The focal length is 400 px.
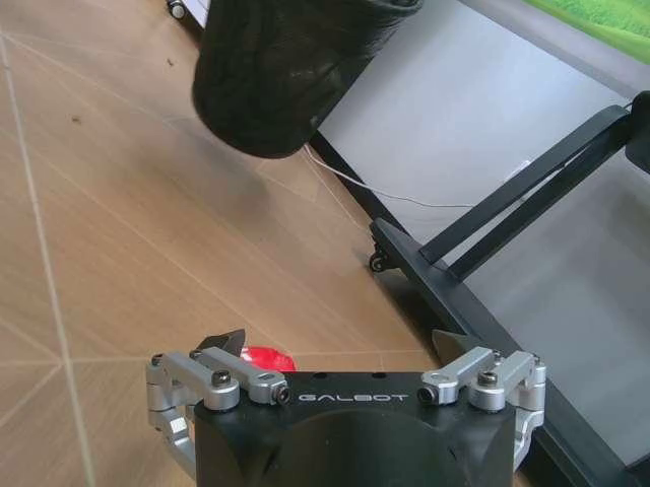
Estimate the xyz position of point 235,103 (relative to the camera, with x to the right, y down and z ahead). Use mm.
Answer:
(-113, -189, 524)

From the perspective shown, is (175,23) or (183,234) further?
(175,23)

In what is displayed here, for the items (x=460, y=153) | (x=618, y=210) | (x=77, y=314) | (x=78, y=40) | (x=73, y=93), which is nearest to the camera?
(x=77, y=314)

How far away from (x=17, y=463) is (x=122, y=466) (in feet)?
0.143

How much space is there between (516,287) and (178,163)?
2.943 ft

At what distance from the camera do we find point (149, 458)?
20.4cm

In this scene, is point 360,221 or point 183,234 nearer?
point 183,234

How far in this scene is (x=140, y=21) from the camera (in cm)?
91.2

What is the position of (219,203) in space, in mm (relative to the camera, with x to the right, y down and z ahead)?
(-128, -55, 506)

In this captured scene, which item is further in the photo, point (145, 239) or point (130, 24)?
point (130, 24)

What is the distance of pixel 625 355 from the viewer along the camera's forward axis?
2.900ft

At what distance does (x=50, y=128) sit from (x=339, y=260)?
1.547 feet

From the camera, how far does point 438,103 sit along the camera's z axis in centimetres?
126.7

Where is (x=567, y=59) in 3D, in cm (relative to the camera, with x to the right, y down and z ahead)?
(67.8, -51.6, 108.2)

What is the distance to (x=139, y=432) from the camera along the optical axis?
0.210 meters

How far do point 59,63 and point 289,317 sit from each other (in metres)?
0.398

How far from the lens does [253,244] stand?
492 millimetres

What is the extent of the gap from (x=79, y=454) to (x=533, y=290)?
1.057 metres

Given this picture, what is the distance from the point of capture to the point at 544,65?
111.1 centimetres

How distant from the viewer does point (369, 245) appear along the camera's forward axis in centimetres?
98.3

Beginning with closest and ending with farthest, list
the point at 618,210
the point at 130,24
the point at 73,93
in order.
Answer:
the point at 73,93
the point at 130,24
the point at 618,210

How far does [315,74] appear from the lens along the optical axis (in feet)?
1.582

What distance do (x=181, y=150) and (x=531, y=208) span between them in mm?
799
